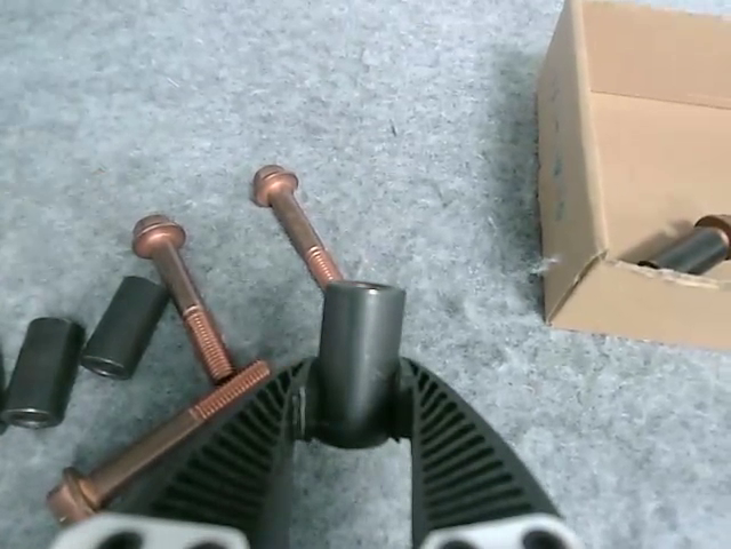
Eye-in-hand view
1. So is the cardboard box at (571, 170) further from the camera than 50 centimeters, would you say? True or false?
false
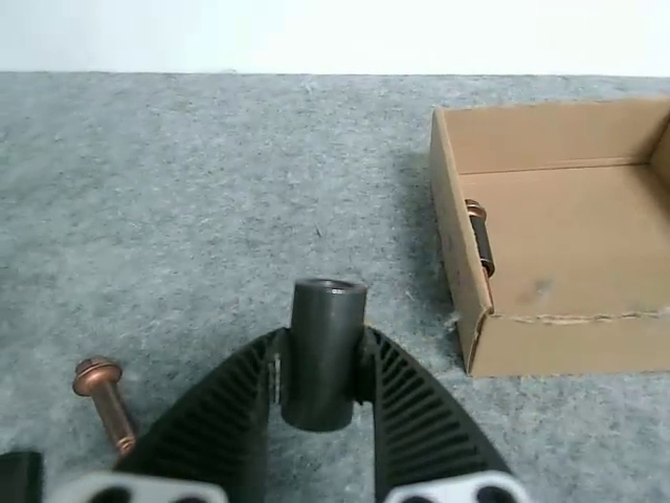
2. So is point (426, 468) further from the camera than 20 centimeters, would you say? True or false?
false
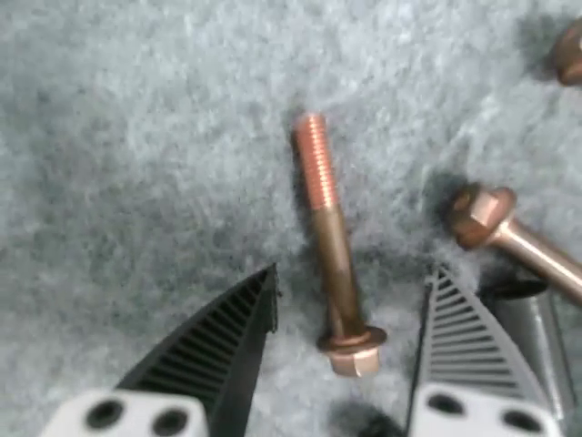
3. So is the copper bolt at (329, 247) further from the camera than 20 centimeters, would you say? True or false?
false
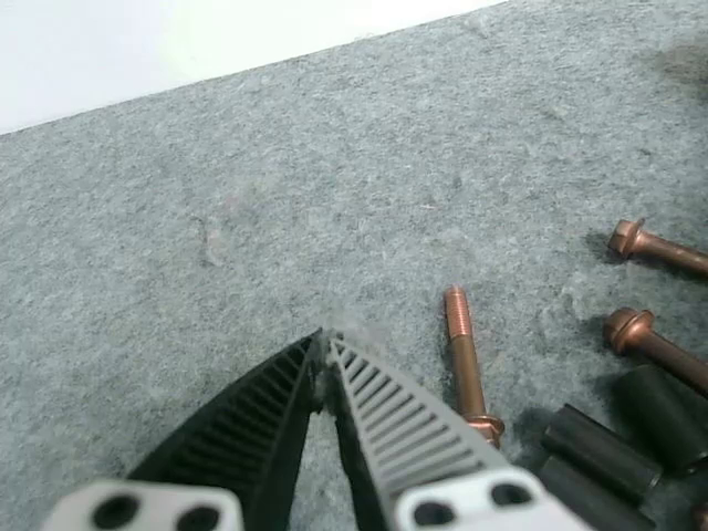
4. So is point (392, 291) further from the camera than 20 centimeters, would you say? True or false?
true
